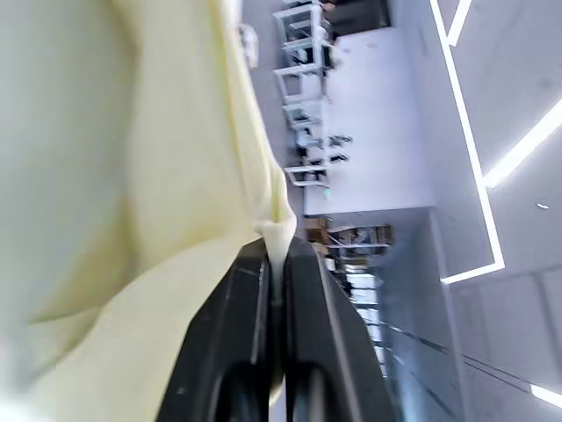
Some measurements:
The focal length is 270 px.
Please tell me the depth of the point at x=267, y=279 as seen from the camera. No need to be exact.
The depth of the point at x=267, y=279 is 70 millimeters.
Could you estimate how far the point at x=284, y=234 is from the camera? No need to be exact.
The point at x=284, y=234 appears at a camera distance of 75 millimeters.
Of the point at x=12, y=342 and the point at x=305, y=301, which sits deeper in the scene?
Between the point at x=12, y=342 and the point at x=305, y=301, the more distant from the lens is the point at x=12, y=342.
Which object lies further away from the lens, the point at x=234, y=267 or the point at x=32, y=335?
Out of the point at x=234, y=267 and the point at x=32, y=335, the one further from the camera is the point at x=32, y=335.
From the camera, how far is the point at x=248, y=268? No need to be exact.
The range from the camera to the point at x=248, y=268 is 70 millimeters.
